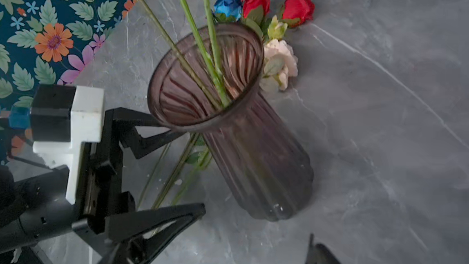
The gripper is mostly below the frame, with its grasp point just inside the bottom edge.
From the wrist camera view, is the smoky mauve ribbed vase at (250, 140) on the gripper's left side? no
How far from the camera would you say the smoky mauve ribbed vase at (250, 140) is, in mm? 236
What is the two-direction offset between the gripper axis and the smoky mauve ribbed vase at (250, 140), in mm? right by 34, then down by 47
